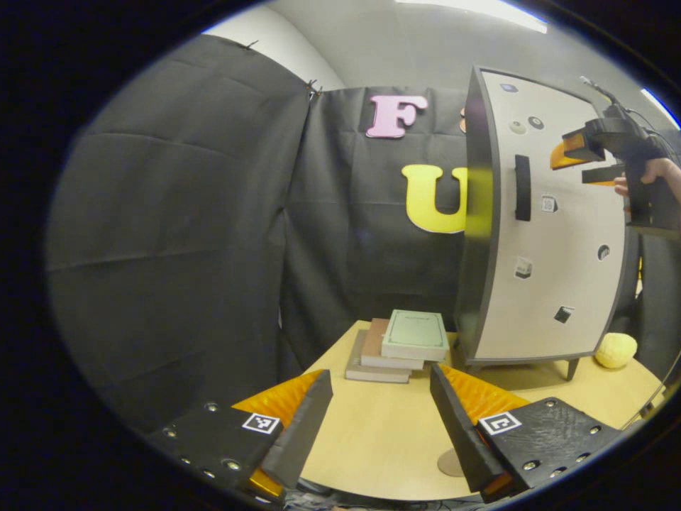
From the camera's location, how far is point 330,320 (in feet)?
3.398

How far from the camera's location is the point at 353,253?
3.246 ft

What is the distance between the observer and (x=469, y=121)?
533 millimetres

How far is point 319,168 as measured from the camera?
101.6 cm

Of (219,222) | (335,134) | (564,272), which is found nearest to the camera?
(564,272)

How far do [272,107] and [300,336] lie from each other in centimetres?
131.0

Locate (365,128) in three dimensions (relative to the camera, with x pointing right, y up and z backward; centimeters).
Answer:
(9.5, 71.6, -96.3)

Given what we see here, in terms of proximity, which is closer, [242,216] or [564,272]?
[564,272]

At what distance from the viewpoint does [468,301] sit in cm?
52.0

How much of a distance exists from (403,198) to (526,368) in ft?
2.924

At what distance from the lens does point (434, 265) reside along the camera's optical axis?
87.8 centimetres

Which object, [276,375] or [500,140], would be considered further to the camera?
[276,375]

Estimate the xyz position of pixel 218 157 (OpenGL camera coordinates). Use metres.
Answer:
(-0.490, 0.416, -0.706)

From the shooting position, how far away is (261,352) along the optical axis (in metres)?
0.885

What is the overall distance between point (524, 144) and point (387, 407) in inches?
29.56

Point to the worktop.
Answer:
[382,433]

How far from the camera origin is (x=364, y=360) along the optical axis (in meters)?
0.561

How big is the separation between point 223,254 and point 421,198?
0.827 m
